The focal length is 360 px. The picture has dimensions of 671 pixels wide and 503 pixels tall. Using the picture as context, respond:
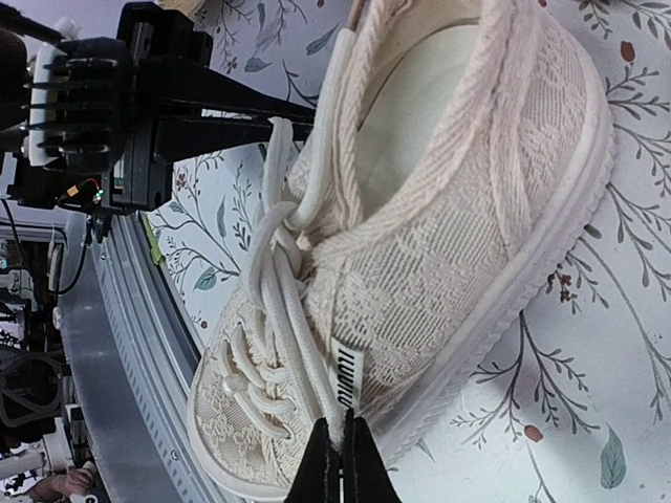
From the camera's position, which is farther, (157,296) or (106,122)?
(157,296)

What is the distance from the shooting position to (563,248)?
0.10 m

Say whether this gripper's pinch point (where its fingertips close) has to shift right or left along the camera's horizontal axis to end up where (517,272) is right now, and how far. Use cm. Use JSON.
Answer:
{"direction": "right", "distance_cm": 4.4}

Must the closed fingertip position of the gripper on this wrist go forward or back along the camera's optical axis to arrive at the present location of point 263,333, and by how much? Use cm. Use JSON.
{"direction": "forward", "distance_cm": 2.8}

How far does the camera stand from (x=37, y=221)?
58.3cm

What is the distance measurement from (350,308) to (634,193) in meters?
0.10

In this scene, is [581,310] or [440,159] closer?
[440,159]

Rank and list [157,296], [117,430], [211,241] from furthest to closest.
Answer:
[117,430]
[157,296]
[211,241]

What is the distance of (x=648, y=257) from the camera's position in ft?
0.29

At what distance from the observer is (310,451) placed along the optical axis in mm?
74

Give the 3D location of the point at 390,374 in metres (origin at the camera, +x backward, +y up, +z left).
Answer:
(-0.089, -0.033, -0.014)

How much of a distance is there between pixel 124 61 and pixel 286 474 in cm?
14.6

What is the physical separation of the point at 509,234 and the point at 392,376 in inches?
1.86

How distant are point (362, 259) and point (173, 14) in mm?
155

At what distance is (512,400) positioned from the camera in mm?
116

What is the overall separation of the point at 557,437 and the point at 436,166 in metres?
0.11

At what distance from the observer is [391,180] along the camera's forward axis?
0.329 feet

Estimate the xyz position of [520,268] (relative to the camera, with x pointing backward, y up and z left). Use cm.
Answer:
(-8.2, -0.5, -4.6)

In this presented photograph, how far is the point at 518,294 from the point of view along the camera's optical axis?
99 mm

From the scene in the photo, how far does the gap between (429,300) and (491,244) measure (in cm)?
1.9

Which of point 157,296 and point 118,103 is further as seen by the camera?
point 157,296

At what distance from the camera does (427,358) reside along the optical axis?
0.295 feet

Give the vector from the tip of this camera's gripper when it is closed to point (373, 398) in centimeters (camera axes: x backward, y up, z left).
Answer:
(0.0, 1.1, -0.9)

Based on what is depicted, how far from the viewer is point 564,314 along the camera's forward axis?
107mm

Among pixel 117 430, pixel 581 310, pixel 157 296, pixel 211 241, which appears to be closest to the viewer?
pixel 581 310

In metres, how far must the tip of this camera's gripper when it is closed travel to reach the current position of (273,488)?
0.06

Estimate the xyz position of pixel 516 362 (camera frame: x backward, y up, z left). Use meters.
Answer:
(-0.116, -0.042, -0.066)
